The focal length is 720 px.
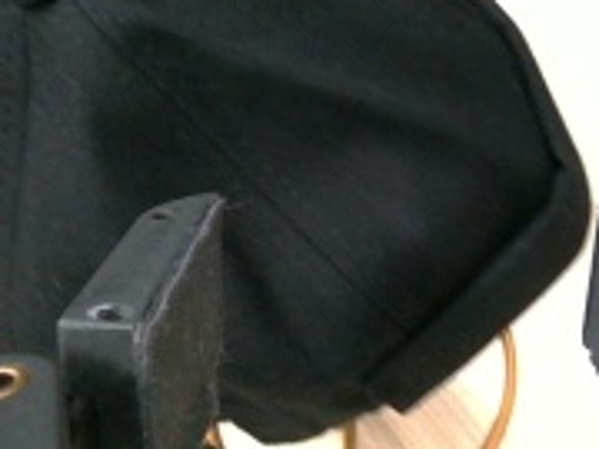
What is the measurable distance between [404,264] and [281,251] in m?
0.029

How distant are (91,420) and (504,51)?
0.144m

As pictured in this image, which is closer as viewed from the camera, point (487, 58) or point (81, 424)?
point (81, 424)

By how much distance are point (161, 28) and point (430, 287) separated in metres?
0.086

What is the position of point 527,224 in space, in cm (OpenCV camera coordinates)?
(5.7, 0.0, 17.6)

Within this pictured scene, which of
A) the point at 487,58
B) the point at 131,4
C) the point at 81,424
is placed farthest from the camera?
the point at 487,58

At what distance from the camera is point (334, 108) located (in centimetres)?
16.2

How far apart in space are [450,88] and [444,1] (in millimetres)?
22

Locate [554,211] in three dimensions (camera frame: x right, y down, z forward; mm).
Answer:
(63, -3, 176)

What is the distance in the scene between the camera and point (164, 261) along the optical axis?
3.26 inches

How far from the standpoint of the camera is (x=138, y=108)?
0.155m

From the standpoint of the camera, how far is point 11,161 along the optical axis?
0.561 feet

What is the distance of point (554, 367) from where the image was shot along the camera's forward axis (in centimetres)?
33.3

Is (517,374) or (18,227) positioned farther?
(517,374)

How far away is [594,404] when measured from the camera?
1.046 ft

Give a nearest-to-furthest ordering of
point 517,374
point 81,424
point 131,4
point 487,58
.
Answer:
1. point 81,424
2. point 131,4
3. point 487,58
4. point 517,374

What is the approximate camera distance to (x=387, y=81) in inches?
6.47

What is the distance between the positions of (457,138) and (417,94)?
14mm

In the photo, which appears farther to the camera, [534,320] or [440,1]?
[534,320]

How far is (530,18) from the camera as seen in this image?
466 mm

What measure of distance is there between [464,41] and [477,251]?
0.051 metres

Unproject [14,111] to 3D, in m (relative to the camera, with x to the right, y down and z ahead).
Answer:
(-0.065, -0.026, 0.168)

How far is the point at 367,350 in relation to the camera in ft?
0.573
